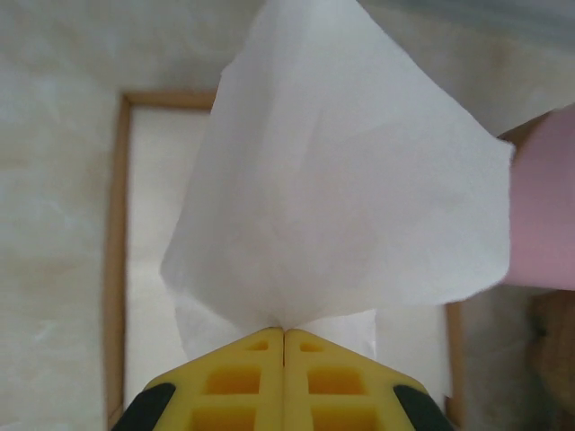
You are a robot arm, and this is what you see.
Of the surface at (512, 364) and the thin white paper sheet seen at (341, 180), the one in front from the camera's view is the thin white paper sheet seen at (341, 180).
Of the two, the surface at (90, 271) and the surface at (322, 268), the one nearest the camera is the surface at (322, 268).
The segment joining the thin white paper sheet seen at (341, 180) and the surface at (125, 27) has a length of 9.9 inches.
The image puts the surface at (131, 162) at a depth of 8.7 inches.
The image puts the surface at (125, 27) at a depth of 10.6 inches.
